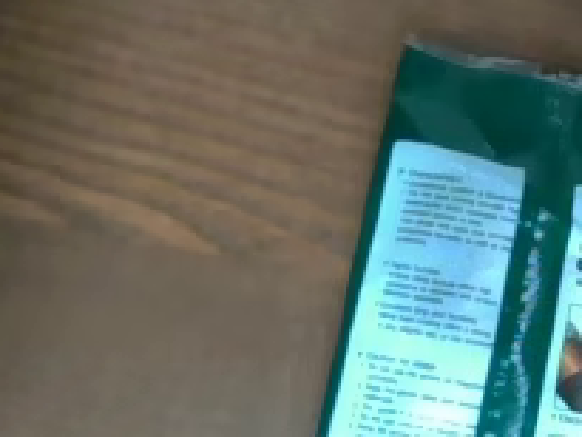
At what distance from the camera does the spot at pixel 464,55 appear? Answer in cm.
39.6 centimeters
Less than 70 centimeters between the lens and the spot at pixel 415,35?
Yes
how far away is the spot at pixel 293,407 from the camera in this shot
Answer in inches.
14.4 inches
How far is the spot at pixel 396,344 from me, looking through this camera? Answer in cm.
32.3 centimeters
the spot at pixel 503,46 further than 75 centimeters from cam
No
